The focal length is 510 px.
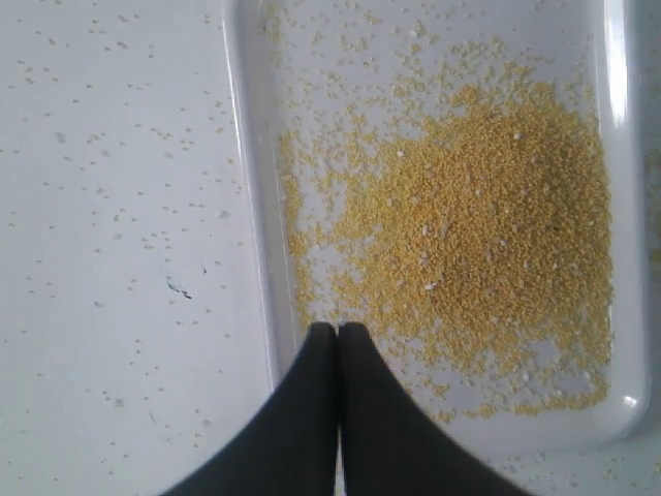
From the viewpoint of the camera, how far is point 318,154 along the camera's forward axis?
0.255 meters

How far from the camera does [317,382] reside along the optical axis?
0.291ft

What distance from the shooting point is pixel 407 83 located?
0.824 ft

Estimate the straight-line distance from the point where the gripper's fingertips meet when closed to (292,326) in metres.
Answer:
0.146

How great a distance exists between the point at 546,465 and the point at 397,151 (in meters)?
0.185

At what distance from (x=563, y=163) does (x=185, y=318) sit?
0.206 m

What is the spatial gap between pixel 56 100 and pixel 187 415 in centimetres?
17.3

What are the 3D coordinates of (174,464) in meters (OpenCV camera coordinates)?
(-0.082, 0.127, 0.271)

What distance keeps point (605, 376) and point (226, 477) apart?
10.31 inches

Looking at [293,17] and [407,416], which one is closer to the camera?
[407,416]

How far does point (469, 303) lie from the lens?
0.260 m

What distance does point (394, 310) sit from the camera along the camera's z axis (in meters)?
0.262

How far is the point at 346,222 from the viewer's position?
258 mm

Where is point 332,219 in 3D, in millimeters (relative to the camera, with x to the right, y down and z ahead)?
(1, -3, 258)

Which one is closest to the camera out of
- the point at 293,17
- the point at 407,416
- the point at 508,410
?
the point at 407,416

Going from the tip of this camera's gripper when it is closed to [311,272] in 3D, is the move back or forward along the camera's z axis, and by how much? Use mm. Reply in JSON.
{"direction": "forward", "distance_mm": 141}

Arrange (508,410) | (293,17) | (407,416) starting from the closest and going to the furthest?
(407,416), (293,17), (508,410)

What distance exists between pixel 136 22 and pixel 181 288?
134 millimetres

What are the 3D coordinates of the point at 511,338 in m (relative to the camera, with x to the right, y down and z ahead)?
(0.094, 0.058, 0.263)

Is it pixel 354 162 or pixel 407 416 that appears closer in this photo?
pixel 407 416

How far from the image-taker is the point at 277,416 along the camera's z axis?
0.257ft

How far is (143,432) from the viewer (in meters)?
0.269

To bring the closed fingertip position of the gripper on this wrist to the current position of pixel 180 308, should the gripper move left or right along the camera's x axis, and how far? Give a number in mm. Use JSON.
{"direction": "left", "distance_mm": 79}

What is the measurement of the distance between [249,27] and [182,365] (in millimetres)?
173

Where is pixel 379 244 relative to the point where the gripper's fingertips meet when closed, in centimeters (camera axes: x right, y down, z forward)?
(2.4, -2.2, 13.9)

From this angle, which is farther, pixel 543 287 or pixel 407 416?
pixel 543 287

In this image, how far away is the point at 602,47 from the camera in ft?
0.818
